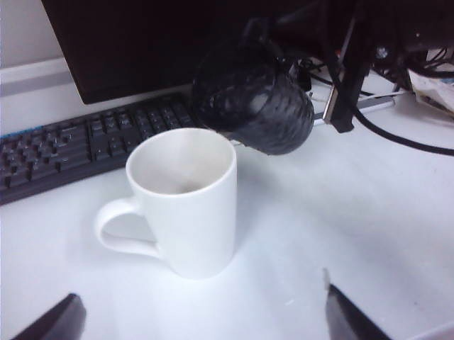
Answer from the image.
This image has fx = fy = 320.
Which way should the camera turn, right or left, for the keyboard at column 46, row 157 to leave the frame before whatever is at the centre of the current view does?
Right
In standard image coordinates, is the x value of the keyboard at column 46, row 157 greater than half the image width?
No
